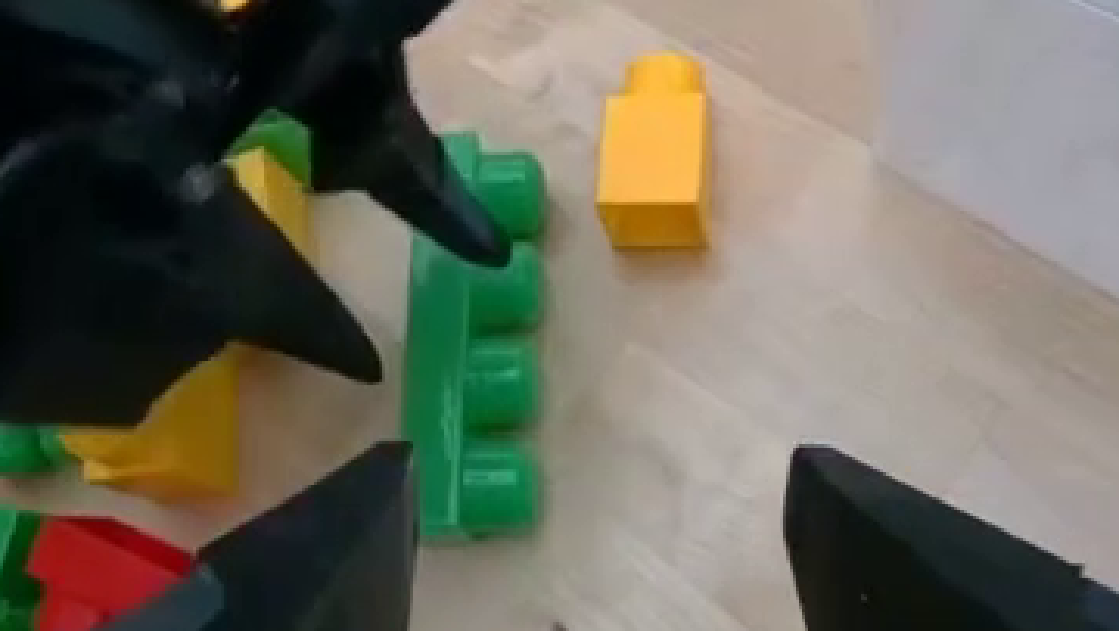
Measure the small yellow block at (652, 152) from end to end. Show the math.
Actual span: about 6.0 cm
Endpoints: (652, 57), (652, 247)
Span in pixels = 247 - 57 = 190 px
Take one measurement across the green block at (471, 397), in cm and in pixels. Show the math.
Actual span: about 12.4 cm
Endpoints: (469, 537), (477, 142)
Span in pixels = sqrt((477 - 469)^2 + (537 - 142)^2) = 395 px
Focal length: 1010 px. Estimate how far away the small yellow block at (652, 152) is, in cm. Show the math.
Depth = focal length * actual span / span in pixels = 1010 * 6.0 / 190 = 31.9 cm
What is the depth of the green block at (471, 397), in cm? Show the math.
Depth = focal length * actual span / span in pixels = 1010 * 12.4 / 395 = 31.7 cm
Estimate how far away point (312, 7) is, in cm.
19.7
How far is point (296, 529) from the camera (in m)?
0.08
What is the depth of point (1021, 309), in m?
0.29
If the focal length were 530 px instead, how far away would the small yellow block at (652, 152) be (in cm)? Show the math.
Depth = focal length * actual span / span in pixels = 530 * 6.0 / 190 = 16.7 cm
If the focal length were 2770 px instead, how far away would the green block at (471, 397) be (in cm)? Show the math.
Depth = focal length * actual span / span in pixels = 2770 * 12.4 / 395 = 87.0 cm
